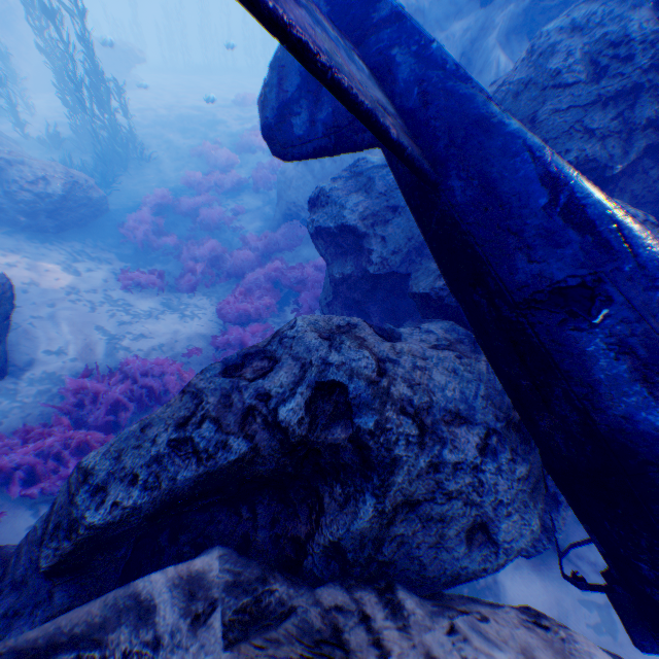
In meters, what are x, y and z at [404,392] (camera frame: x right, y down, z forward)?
(0.60, 0.51, 2.65)

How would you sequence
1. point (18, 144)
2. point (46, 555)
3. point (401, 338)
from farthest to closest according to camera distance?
1. point (18, 144)
2. point (401, 338)
3. point (46, 555)

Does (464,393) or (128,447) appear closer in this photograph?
(128,447)

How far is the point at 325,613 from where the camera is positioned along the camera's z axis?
2004 mm

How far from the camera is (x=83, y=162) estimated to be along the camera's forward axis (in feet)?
44.0

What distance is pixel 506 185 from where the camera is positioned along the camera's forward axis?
249 centimetres

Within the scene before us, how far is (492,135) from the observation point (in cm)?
259

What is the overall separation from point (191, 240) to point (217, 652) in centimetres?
1269

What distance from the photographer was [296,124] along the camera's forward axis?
3.80 m

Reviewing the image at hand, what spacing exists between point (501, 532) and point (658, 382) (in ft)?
4.85

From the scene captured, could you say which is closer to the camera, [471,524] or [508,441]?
[471,524]

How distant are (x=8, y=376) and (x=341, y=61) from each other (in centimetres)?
770

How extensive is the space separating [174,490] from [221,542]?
0.94 metres

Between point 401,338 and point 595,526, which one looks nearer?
point 595,526

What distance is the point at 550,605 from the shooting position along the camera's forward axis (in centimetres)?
364

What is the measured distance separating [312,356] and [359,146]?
7.34 feet

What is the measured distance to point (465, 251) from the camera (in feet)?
8.80

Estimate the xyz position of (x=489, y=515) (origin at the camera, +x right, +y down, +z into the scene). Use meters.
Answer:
(1.20, 1.40, 2.48)

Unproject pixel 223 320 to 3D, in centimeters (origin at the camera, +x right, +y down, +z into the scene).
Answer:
(-282, -23, 880)

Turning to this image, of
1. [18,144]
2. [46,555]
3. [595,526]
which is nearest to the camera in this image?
[46,555]

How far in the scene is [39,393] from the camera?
606cm

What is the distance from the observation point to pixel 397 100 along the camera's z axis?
3018 mm

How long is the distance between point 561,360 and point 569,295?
0.45 meters
